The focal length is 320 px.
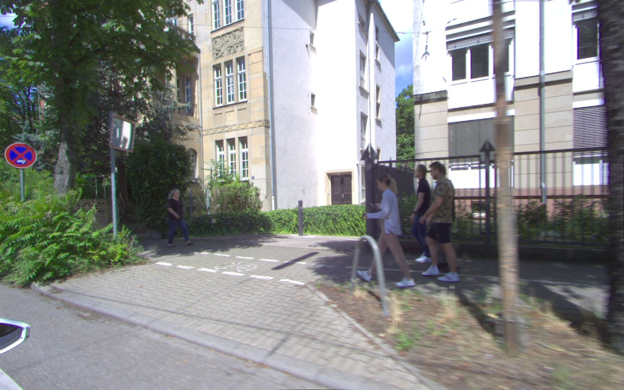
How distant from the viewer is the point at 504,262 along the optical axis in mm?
6103

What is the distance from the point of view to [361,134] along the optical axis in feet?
69.2

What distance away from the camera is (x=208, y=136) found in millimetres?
18104

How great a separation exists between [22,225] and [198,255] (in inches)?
143

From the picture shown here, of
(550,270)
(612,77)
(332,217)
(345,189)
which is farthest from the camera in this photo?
(345,189)

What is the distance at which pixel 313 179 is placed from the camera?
20765mm

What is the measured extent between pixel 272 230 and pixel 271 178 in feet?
14.1

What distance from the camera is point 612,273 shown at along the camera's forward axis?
515cm

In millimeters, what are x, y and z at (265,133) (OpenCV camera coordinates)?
(-2385, -3283, 16249)

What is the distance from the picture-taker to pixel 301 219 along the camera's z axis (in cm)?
1239

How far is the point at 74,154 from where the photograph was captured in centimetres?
750

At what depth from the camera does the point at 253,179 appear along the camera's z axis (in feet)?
54.4

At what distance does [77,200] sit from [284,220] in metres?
7.49

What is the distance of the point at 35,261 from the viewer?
643 cm

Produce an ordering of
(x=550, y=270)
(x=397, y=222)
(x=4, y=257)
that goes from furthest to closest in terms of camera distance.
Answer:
(x=4, y=257), (x=550, y=270), (x=397, y=222)

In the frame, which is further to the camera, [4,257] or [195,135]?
[195,135]

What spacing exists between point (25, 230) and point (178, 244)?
3.63m

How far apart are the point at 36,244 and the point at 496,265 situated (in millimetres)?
9327

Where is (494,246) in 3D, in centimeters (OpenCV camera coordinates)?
(361, 86, 634)

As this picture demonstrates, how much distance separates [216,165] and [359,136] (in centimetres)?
899

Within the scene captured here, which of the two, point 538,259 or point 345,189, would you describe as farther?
point 345,189

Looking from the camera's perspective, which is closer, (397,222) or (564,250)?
(397,222)

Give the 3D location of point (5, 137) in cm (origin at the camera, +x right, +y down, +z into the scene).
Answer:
(-2460, -489, 2556)
